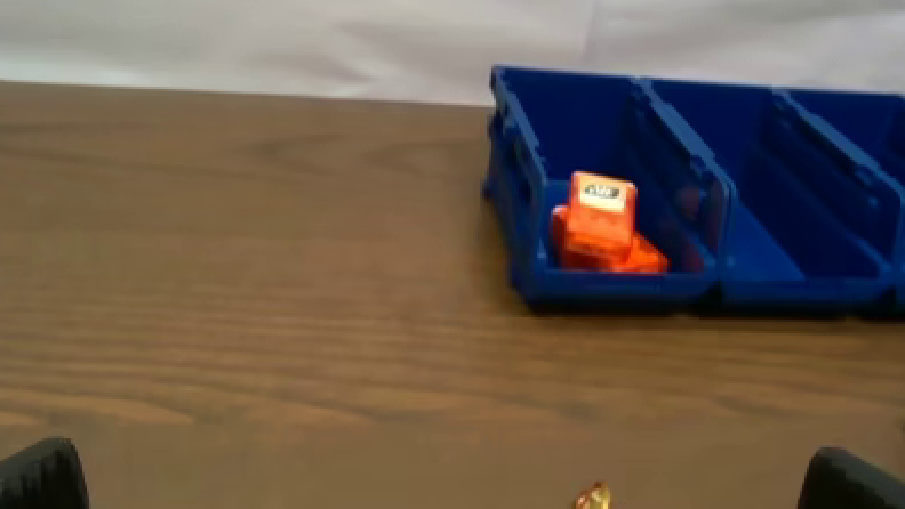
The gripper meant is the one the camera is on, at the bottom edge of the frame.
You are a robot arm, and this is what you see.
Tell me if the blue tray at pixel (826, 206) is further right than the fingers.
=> Yes.
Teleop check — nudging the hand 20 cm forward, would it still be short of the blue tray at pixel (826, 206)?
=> Yes.
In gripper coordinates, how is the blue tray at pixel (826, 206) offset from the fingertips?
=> 21.4 cm right, 11.4 cm down, 33.7 cm forward.
